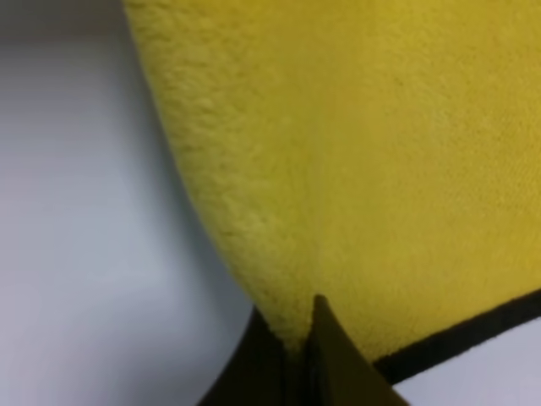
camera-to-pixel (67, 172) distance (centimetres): 15
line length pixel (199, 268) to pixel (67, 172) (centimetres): 5
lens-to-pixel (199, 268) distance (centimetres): 17
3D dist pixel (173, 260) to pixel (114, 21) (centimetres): 7
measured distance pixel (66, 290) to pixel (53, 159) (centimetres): 4
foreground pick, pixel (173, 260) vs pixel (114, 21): pixel (114, 21)
